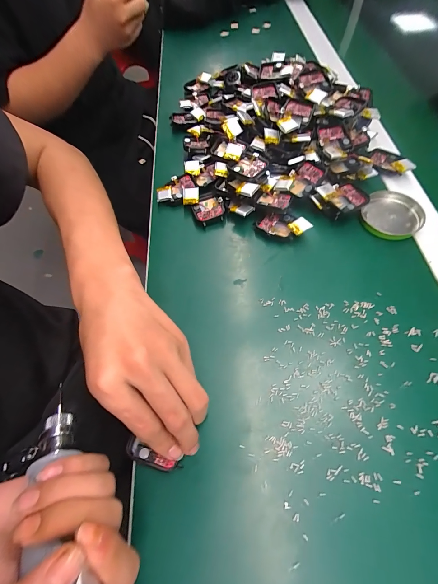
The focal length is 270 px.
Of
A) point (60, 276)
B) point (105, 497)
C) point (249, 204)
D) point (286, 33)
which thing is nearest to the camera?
point (105, 497)

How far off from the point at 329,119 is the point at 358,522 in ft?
1.31

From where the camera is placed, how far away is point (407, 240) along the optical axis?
0.974ft

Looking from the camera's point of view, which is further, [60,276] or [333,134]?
[60,276]

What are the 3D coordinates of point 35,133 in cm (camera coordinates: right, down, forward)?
(-19.7, -17.0, 29.0)

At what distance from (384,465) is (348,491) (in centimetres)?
3.4

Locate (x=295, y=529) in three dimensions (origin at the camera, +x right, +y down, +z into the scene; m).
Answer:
(0.053, 0.165, 0.187)

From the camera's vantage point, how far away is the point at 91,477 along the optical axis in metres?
0.17

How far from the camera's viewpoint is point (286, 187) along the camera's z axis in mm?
311

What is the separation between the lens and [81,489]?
0.16m

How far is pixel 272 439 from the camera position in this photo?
0.703 ft

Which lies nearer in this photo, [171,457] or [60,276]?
[171,457]

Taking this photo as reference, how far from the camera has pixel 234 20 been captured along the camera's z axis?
56.6 cm

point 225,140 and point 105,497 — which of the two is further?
point 225,140

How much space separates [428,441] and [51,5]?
2.909 feet

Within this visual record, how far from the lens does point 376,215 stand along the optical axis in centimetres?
31.6

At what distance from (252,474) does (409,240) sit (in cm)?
28.4

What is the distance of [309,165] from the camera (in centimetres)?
31.6

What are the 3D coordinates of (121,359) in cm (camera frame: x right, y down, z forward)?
(-6.1, 4.2, 16.8)

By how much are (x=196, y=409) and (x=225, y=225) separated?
0.725 ft

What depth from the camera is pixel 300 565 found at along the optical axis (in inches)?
7.03

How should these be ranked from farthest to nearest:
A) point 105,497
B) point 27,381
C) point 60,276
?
1. point 60,276
2. point 27,381
3. point 105,497

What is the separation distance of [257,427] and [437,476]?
132 millimetres
